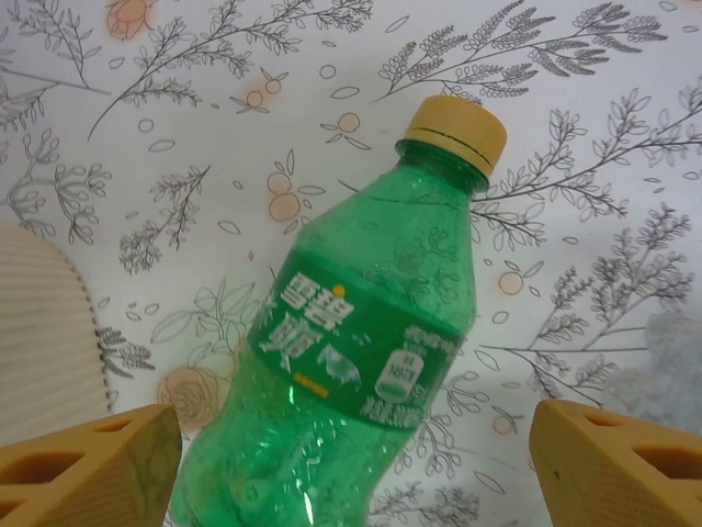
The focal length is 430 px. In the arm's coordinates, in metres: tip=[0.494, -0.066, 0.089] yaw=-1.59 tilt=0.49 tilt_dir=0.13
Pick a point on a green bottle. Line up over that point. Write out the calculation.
Green bottle: at (351, 351)
Spot straight below the gripper: (360, 403)
Gap right in the picture ≈ -0.001 m
Gap up in the picture ≈ 0.014 m
Picture right, in the arm's axes = (cos(yaw), sin(yaw)) = (cos(-1.59), sin(-1.59)) = (-0.019, -1.000)
Picture up, in the arm's axes = (-sin(yaw), cos(yaw)) = (1.000, -0.019)
Move = gap right × picture right + gap up × picture up = -0.001 × (-0.019, -1.000) + 0.014 × (1.000, -0.019) = (0.014, 0.001) m
Target = tip + move = (0.494, -0.066) + (0.014, 0.001) = (0.508, -0.065) m
Length of the move = √(0.014² + 0.001²) = 0.014 m
Lined up already (within 0.02 m)? 0.014 < 0.02, so yes
